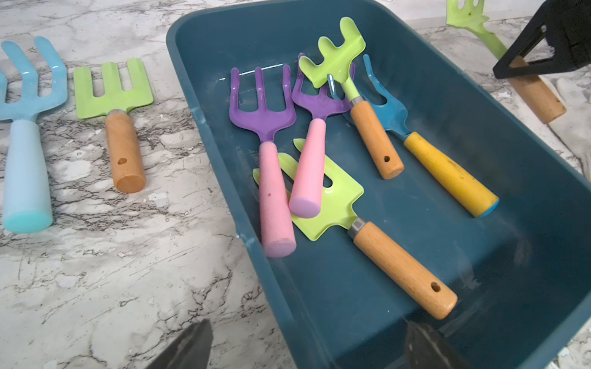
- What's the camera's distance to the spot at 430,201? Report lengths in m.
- ~0.237 m.
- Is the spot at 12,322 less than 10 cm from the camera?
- No.
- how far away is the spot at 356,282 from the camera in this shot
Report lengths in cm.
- ~19.6 cm.
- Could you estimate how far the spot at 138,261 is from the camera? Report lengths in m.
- ~0.199 m.
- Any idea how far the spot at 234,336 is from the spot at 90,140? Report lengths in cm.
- ~22.1 cm.
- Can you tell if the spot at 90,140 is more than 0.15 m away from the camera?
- Yes.
